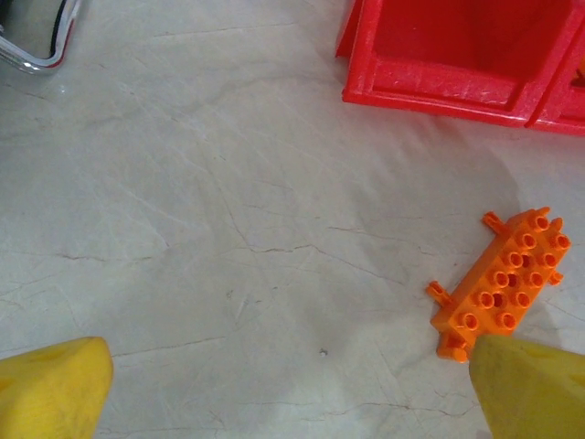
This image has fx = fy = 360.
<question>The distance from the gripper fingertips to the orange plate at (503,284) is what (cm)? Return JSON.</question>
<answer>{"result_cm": 16.0}</answer>
